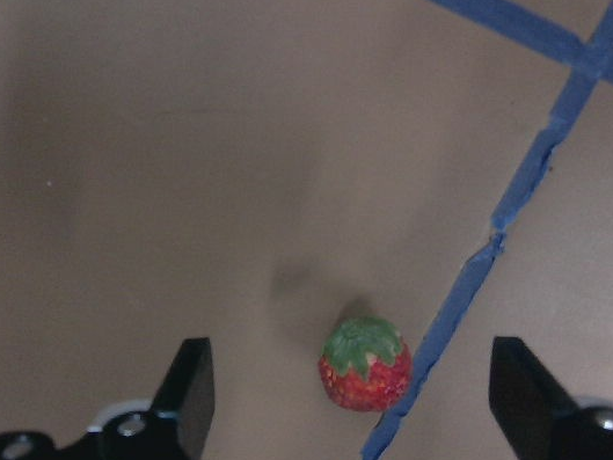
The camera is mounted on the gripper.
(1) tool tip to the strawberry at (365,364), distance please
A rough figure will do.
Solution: Around 0.02 m.
